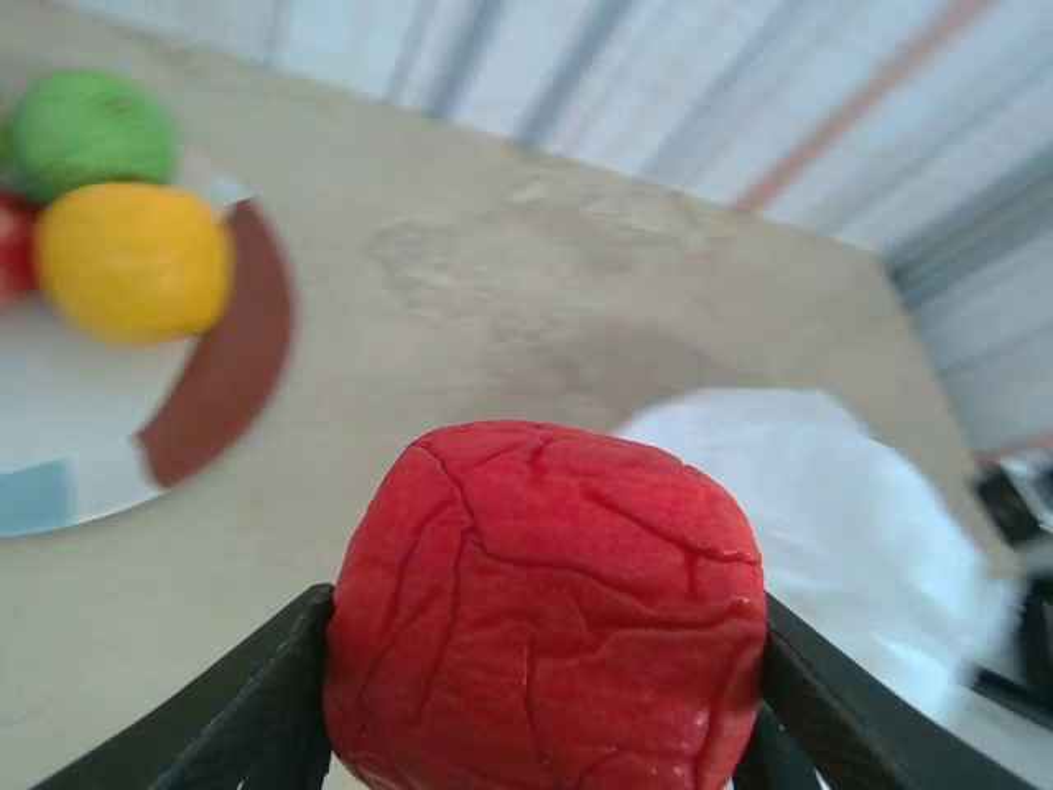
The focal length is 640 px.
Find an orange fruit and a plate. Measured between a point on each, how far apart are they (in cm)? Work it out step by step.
Orange fruit: pixel (134, 255), depth ≈ 26.9 cm
Plate: pixel (107, 427), depth ≈ 29.9 cm
Gap across the image ≈ 8.0 cm
Depth gap = 29.9 - 26.9 = 3.0 cm
Distance = √(gap across the image² + depth gap²) = √(8.0² + 3.0²) = 8.5 cm
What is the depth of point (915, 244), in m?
0.79
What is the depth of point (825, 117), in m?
0.58
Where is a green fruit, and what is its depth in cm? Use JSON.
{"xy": [86, 124], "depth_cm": 29.3}
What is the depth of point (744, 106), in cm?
55.6
